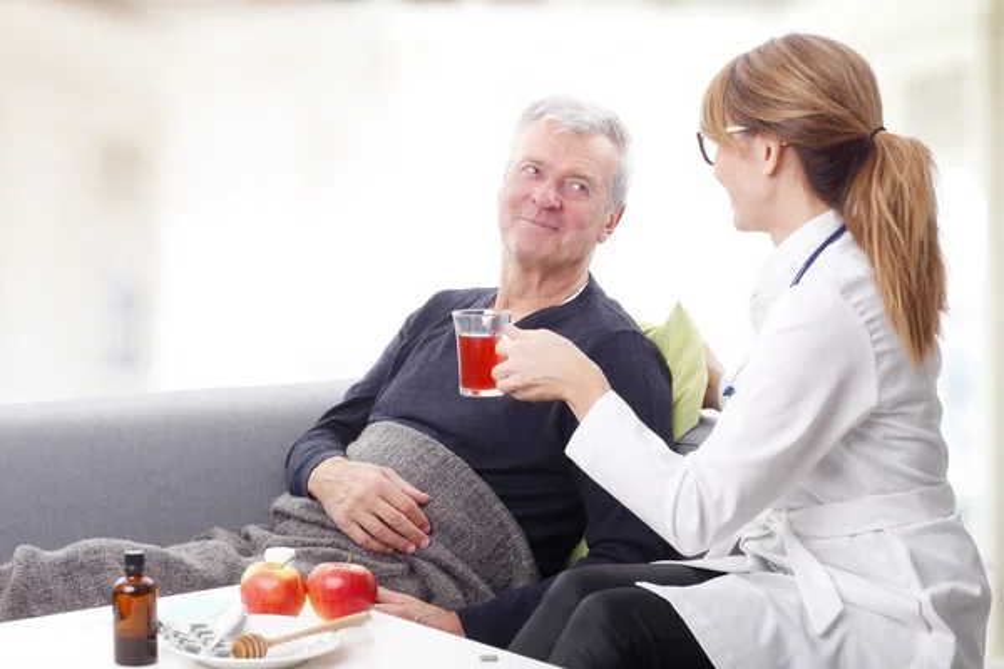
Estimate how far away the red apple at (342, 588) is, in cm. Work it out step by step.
Opposite edges: (307, 590), (378, 590)
Real size ≈ 8.1 cm
Size in the image = 378 − 307 = 71 px
Focal length ≈ 2510 px
Depth = focal length × real size ÷ size in the image = 2510 × 8.1 ÷ 71 = 286.4 cm
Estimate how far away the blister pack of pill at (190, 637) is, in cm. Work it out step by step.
Opposite edges: (159, 633), (230, 642)
Real size ≈ 7.6 cm
Size in the image = √((230 − 159)² + (642 − 633)²) = 72 px
Depth = focal length × real size ÷ size in the image = 2510 × 7.6 ÷ 72 = 264.9 cm
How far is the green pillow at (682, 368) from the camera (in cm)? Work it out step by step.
Opposite edges: (642, 322), (679, 440)
Real size ≈ 17.2 cm
Size in the image = √((679 − 642)² + (440 − 322)²) = 124 px
Depth = focal length × real size ÷ size in the image = 2510 × 17.2 ÷ 124 = 348.2 cm
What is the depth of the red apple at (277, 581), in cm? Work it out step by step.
Opposite edges: (275, 547), (275, 615)
Real size ≈ 7.7 cm
Size in the image = 615 − 547 = 68 px
Depth = focal length × real size ÷ size in the image = 2510 × 7.7 ÷ 68 = 284.2 cm
